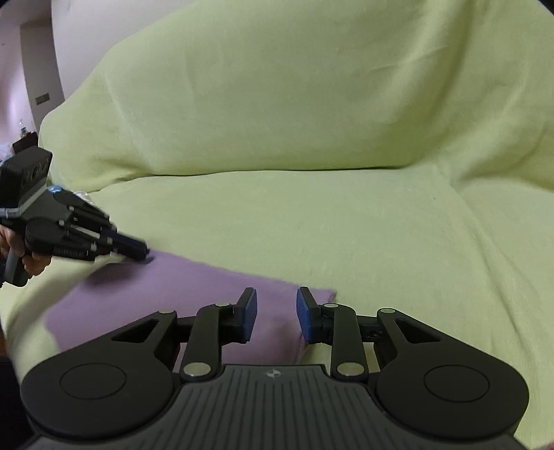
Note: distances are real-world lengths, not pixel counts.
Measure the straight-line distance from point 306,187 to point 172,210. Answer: Approximately 24.0cm
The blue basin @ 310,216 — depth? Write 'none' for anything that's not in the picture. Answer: none
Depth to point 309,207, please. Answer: Approximately 35.9cm
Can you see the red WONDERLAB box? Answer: No
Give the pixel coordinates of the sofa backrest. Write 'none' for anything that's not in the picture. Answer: 294,90
